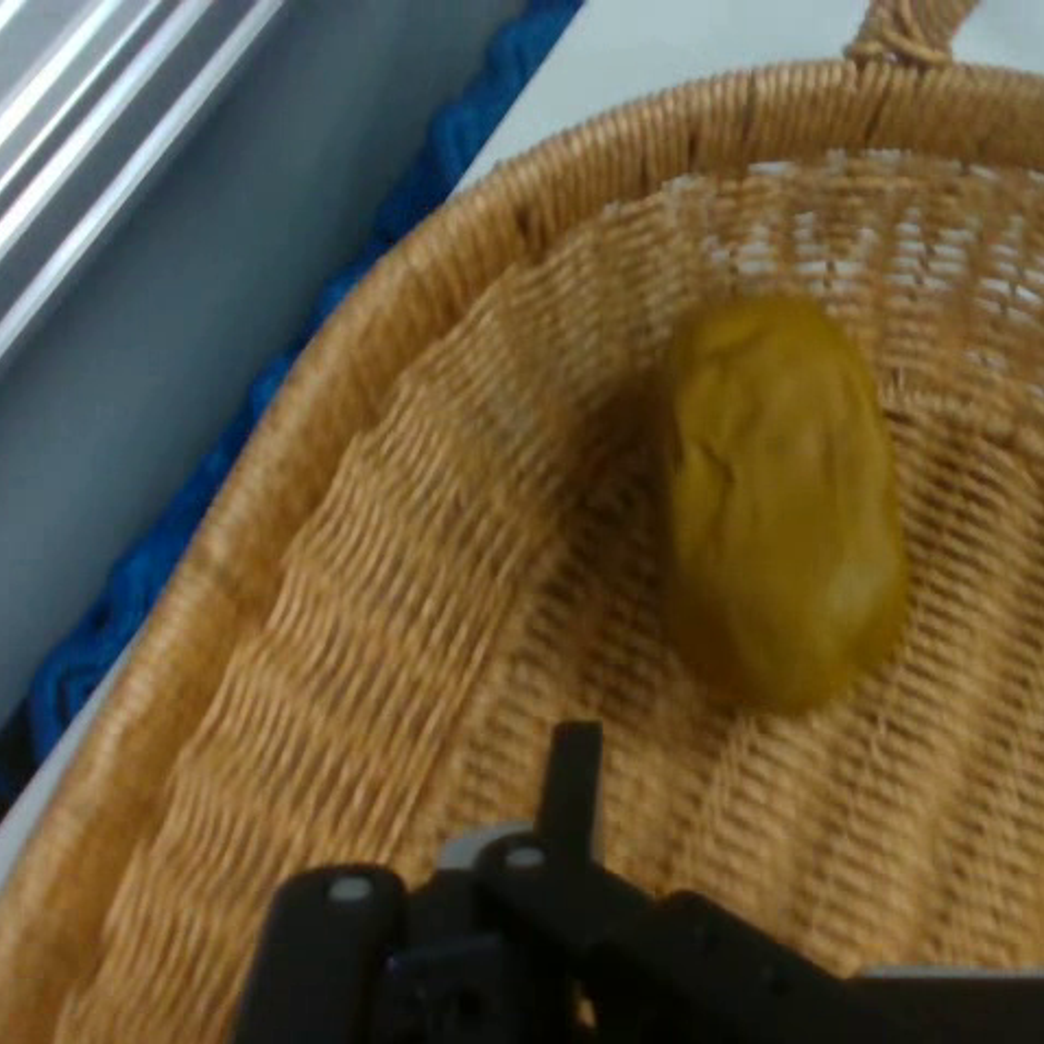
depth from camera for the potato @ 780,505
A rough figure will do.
I'd say 10 in.

